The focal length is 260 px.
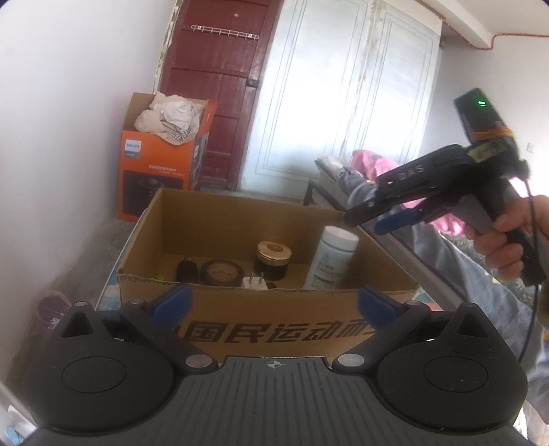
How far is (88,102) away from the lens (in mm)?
776

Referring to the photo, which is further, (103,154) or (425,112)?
(425,112)

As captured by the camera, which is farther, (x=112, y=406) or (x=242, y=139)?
(x=242, y=139)

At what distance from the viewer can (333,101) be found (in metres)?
1.889

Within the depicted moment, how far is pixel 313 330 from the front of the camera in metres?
0.238

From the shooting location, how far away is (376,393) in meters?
0.047

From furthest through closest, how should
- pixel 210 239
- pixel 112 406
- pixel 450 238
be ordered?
pixel 450 238
pixel 210 239
pixel 112 406

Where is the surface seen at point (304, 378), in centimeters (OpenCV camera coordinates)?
(0.7, 3.7, 5.5)

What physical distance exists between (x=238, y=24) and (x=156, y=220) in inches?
75.74

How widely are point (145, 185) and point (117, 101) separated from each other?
0.497 metres

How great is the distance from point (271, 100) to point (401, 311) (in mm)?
2002

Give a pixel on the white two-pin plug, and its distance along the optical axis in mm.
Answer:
(254, 281), 308 mm

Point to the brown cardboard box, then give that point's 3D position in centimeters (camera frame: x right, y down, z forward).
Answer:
(268, 309), at (-0.6, 7.0, 20.9)

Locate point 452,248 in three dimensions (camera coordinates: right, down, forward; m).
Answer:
(0.434, 0.054, 0.521)

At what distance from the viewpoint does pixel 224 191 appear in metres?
2.036

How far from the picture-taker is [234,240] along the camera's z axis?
0.406 meters

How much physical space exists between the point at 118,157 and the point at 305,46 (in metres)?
1.583

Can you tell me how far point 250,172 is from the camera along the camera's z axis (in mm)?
2067

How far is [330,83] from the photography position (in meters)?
1.821
